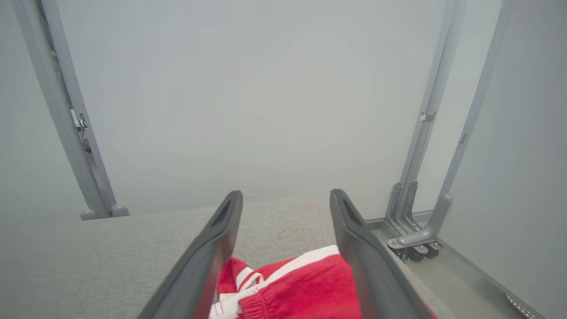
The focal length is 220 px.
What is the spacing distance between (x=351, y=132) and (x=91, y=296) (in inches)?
25.82

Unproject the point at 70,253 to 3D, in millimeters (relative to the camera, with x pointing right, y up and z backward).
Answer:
(-298, -133, -295)

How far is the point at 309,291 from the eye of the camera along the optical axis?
0.181 meters

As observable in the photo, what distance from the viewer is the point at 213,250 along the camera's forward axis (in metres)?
0.076

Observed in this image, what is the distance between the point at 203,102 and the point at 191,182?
0.232m

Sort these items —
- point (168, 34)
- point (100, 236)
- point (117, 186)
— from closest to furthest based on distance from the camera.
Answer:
point (100, 236)
point (168, 34)
point (117, 186)

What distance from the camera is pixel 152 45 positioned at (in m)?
0.483

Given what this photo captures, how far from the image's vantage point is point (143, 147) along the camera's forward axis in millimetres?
562

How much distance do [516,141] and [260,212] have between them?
0.591 metres

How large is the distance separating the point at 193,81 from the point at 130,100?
0.509 ft

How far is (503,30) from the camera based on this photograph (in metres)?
0.470

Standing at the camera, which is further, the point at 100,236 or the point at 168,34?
the point at 168,34

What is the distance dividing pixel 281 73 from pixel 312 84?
0.297 feet

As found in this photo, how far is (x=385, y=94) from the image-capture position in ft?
2.104

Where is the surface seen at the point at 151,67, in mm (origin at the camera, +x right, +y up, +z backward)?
(-301, 215, -500)

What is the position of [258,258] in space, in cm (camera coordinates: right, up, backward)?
(-3.0, -13.2, -28.7)

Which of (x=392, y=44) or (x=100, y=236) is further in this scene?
(x=392, y=44)

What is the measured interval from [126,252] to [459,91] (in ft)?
2.892

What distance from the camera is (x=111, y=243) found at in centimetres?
31.3

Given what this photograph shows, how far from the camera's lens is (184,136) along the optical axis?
0.573 metres

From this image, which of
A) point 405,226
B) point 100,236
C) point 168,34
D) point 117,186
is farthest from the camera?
point 405,226

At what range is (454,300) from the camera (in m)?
0.568

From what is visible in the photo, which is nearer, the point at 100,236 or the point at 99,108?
the point at 100,236
